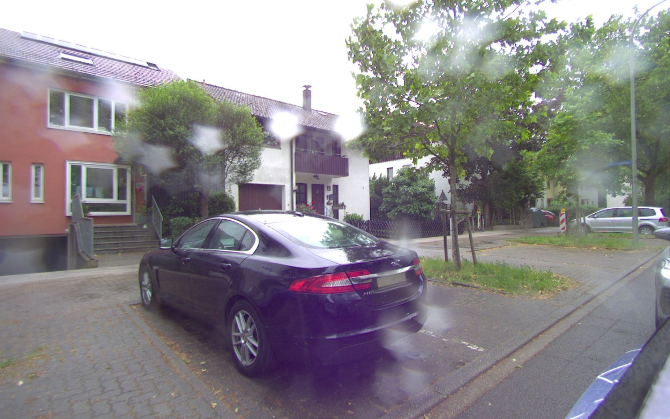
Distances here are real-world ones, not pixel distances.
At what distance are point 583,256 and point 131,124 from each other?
1452 cm

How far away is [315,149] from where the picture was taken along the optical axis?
66.3ft

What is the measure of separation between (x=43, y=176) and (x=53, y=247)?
263cm

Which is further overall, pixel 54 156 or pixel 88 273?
pixel 54 156

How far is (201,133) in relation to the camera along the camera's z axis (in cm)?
1082

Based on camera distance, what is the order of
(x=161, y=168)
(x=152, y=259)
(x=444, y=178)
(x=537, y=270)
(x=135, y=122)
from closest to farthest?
1. (x=152, y=259)
2. (x=537, y=270)
3. (x=135, y=122)
4. (x=161, y=168)
5. (x=444, y=178)

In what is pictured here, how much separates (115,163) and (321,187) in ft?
33.8

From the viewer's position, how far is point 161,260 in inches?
183

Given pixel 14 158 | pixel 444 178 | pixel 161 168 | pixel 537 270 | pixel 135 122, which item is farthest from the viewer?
pixel 444 178

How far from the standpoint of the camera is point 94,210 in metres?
14.0

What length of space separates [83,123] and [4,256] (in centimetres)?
749

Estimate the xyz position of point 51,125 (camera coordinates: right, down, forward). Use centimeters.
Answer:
(-1074, -295, 1334)

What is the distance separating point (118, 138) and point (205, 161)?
8.74 feet

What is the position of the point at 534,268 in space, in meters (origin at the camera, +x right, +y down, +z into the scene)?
(4.62, 1.37, 7.85)

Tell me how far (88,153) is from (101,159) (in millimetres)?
467

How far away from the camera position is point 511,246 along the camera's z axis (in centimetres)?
1398

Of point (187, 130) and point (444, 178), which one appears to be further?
point (444, 178)

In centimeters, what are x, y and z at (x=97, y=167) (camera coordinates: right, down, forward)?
(-948, -150, 1411)

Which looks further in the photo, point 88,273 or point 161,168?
point 161,168

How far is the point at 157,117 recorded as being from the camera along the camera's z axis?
10625 millimetres

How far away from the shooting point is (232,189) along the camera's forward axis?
50.4 ft

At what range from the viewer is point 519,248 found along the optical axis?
13.3 metres

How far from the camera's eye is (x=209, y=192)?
13.3 meters
